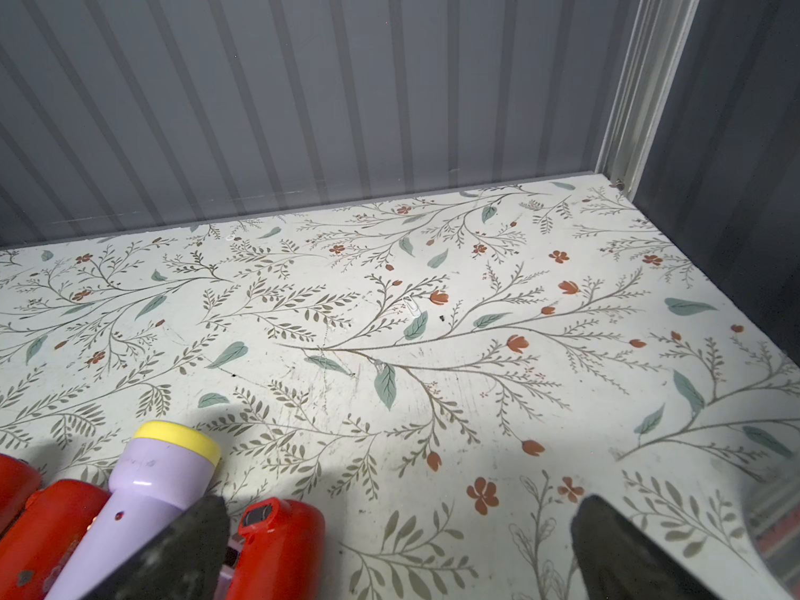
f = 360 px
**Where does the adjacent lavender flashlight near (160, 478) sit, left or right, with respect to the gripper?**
left

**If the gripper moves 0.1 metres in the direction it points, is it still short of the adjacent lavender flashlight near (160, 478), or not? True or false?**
False

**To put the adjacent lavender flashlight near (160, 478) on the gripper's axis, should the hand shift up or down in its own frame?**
Down

